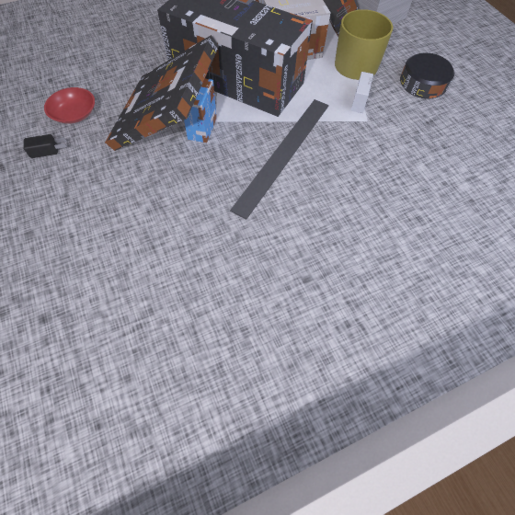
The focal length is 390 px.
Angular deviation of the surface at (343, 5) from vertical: 0°
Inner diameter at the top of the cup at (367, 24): 0.081 meters
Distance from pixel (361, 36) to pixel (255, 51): 0.261 meters
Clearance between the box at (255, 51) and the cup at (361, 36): 0.071 meters
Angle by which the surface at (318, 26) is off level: 90°
